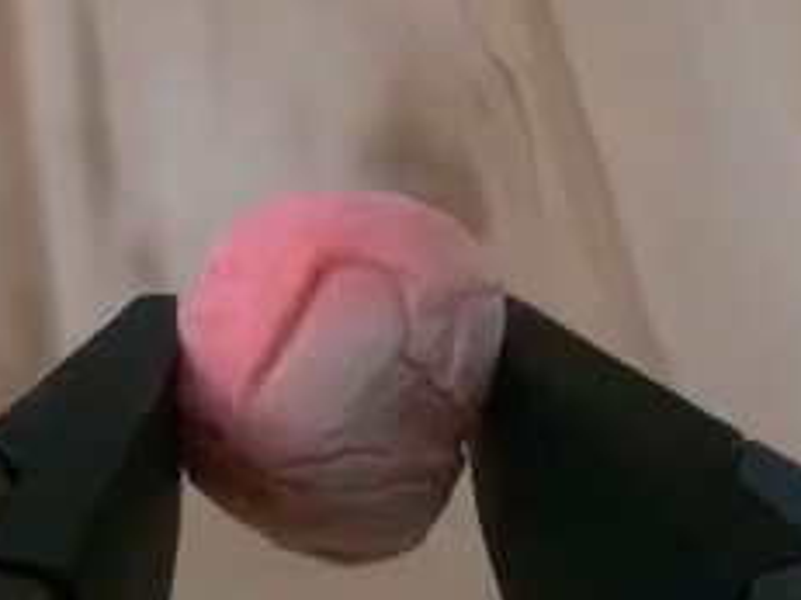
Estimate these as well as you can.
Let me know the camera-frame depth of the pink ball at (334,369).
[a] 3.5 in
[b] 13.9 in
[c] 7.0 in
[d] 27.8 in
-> [a] 3.5 in
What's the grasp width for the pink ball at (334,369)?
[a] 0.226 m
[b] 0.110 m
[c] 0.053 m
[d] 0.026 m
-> [d] 0.026 m
